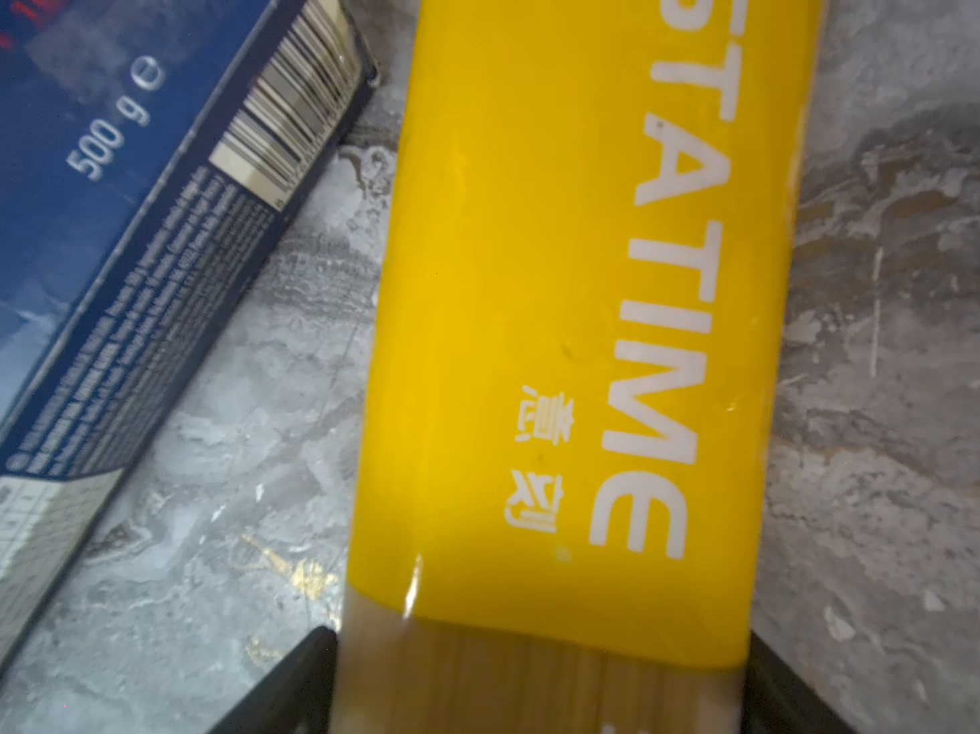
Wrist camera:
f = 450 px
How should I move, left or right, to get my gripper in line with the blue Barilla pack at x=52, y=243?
Left
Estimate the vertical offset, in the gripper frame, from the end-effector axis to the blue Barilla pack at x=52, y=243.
Up: 7.5 centimetres
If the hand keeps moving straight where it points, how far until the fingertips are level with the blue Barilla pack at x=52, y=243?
2.0 centimetres
